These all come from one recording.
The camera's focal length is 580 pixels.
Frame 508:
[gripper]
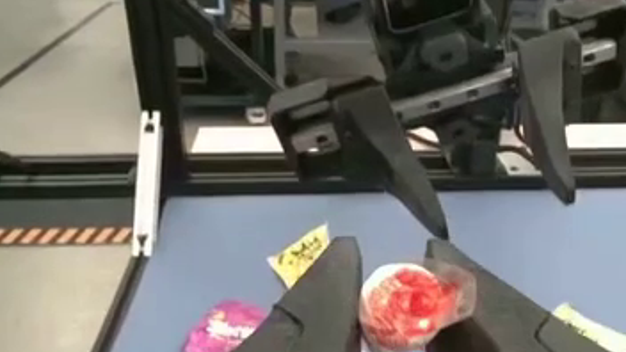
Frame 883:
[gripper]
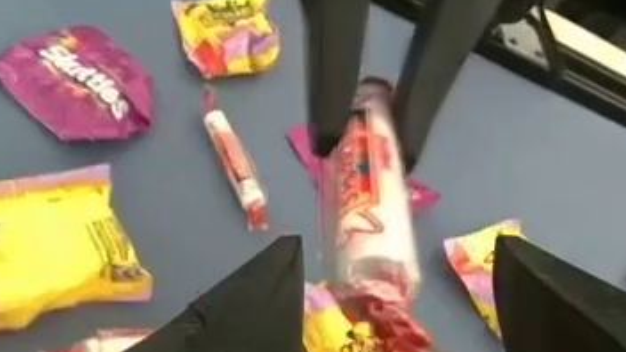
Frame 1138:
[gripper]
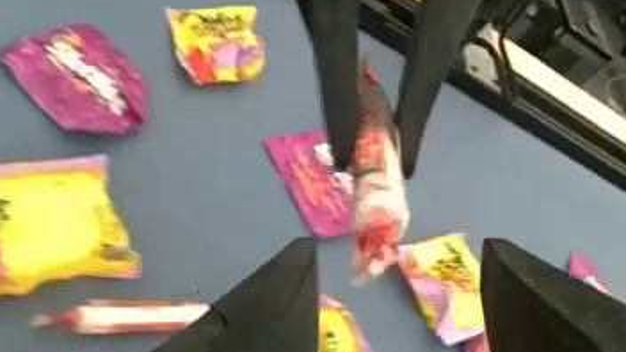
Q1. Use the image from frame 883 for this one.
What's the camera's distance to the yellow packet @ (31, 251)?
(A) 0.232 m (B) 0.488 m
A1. A

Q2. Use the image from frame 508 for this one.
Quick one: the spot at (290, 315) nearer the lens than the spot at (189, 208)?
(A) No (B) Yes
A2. B

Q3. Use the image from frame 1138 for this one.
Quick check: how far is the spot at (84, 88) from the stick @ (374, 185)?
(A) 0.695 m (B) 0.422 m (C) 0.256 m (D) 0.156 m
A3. C

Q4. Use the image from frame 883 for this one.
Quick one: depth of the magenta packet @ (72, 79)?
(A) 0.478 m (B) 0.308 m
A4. B

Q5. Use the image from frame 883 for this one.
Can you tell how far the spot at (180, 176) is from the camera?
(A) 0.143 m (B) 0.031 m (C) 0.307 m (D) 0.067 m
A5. C

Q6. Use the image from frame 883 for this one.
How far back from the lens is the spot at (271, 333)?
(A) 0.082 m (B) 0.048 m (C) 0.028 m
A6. A

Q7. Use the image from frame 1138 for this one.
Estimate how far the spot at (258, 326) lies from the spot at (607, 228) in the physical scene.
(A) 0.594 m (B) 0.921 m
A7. A

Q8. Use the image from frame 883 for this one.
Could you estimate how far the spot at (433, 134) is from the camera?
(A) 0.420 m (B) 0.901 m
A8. A

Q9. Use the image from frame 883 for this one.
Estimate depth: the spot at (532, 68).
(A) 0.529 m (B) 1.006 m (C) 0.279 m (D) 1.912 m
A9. A

